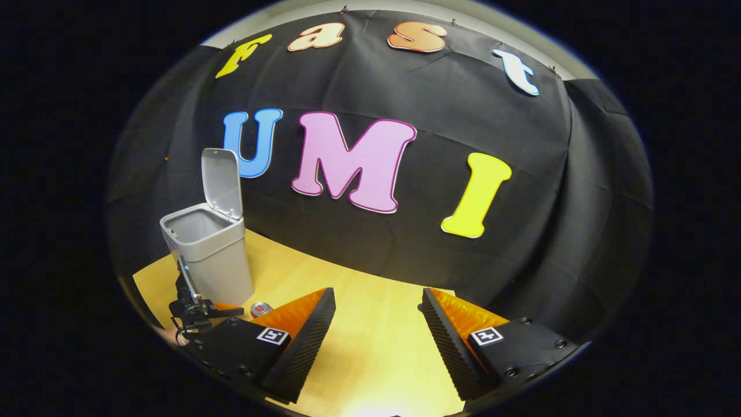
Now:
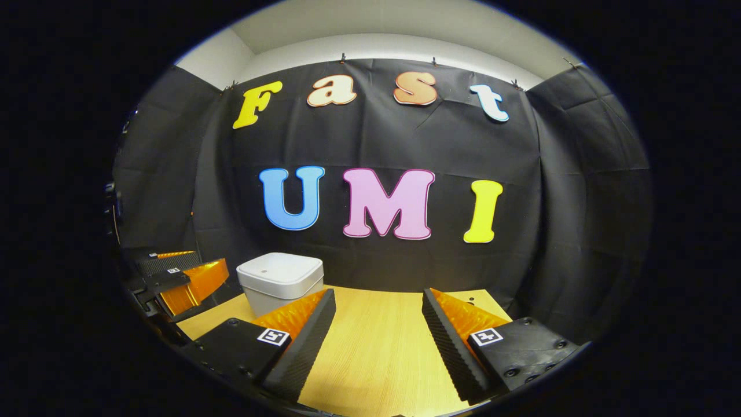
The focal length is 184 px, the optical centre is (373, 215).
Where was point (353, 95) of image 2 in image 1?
[338, 38]
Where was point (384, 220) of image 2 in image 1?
[338, 178]
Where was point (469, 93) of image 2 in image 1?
[490, 55]
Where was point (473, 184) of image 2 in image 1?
[471, 156]
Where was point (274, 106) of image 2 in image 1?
[256, 55]
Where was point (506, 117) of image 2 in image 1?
[535, 92]
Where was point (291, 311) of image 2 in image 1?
on the gripper
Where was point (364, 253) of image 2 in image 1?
[313, 216]
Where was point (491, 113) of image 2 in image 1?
[516, 81]
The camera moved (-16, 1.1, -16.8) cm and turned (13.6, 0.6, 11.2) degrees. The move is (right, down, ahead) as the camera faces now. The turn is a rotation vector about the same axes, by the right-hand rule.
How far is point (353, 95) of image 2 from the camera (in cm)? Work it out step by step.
In image 1: (338, 38)
Lens distortion: too large to triangulate
Depth: about 63.1 cm
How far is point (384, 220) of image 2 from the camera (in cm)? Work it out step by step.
In image 1: (338, 178)
Lens distortion: small
With the camera's turn undone = (338, 178) rotated by (-13.6, -0.6, -11.2) degrees = (334, 229)
Shift in x = 334 - 384 = -50 px
Pixels from centre = 334 - 373 = -39 px
Depth = (focal length * move right - pixels from centre * move ahead) / shift = (184 * (-16) - (-39) * (-16.8)) / (-50) = (-2944 - 655.2) / (-50) = -3599.2 / (-50) = 72.0 cm
